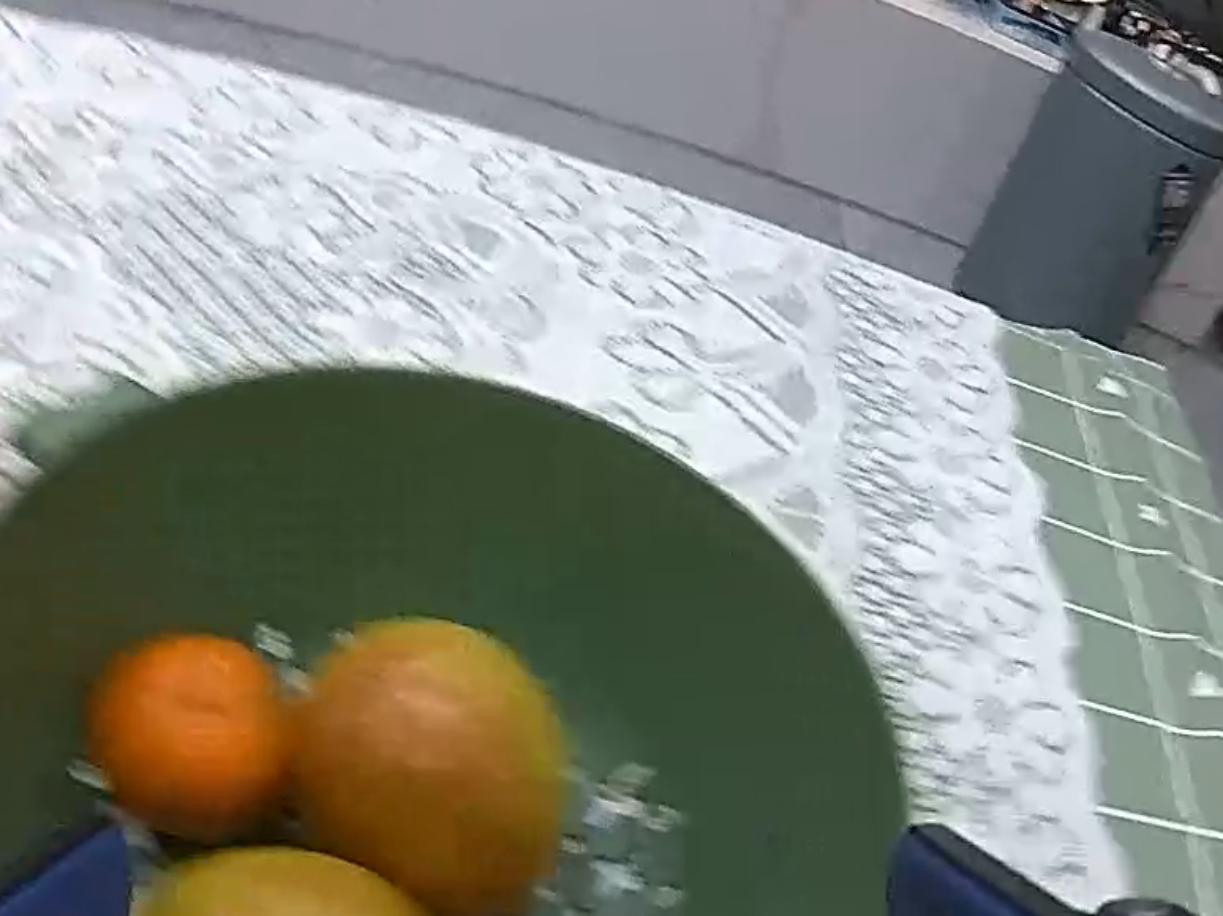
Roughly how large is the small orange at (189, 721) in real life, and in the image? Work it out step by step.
Actual span ≈ 4.7 cm
Opposite edges: (189, 634), (189, 839)
Span in the image = 839 - 634 = 205 px
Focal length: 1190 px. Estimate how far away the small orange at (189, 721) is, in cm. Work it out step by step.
Depth = focal length × actual span / span in the image = 1190 × 4.7 / 205 = 27.3 cm
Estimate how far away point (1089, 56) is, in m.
1.21
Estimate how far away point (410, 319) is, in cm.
43.7
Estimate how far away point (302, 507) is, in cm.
29.0
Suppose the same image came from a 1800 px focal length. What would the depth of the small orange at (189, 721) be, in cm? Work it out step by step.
Depth = focal length × actual span / span in the image = 1800 × 4.7 / 205 = 41.3 cm
